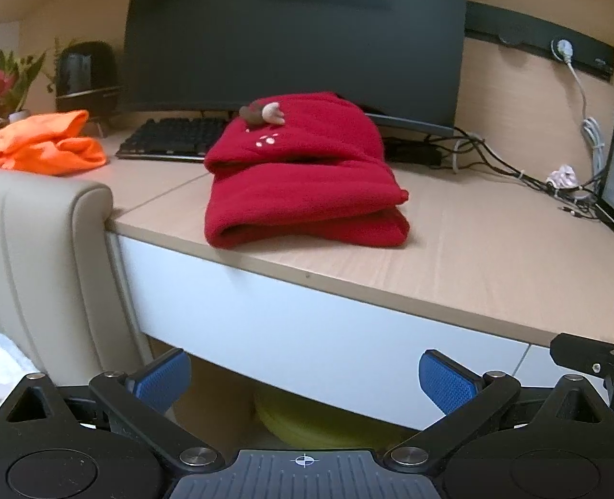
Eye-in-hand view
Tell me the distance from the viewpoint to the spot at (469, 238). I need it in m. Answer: Around 0.406m.
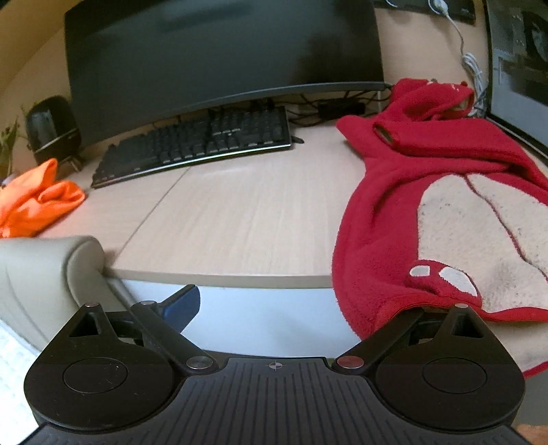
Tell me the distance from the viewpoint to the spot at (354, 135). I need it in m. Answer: Around 0.343m.
